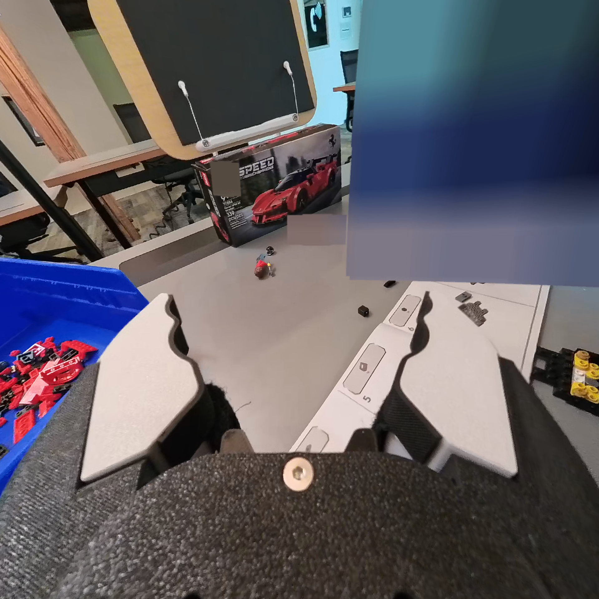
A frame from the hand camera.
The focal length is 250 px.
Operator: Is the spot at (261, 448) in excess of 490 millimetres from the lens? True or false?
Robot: False.
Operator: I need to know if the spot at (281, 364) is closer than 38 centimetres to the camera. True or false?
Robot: True.
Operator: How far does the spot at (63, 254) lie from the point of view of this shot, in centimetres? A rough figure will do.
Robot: 241 centimetres.
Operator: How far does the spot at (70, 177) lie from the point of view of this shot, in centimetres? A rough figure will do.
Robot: 123 centimetres.
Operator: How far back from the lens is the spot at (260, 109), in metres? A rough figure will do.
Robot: 0.48 metres.
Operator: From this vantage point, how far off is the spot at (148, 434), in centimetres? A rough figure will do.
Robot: 6 centimetres.
